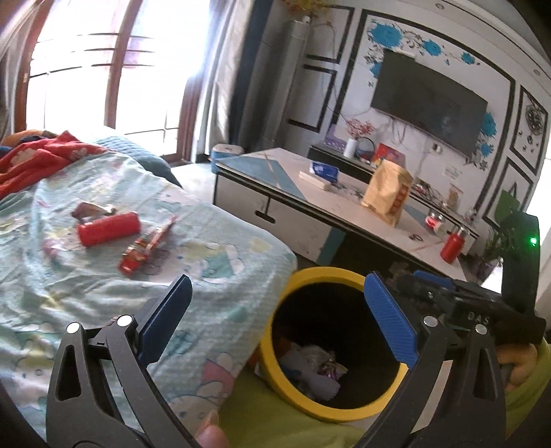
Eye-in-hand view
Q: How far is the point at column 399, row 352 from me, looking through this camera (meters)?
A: Around 0.061m.
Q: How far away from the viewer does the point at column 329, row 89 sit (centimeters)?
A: Roughly 205.2cm.
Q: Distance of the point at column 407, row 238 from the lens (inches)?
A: It's roughly 31.0in from the lens.
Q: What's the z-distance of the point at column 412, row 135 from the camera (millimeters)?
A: Roughly 1755mm.
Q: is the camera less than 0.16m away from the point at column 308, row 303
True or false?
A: false
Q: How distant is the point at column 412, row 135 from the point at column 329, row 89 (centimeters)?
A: 106.1cm or so.
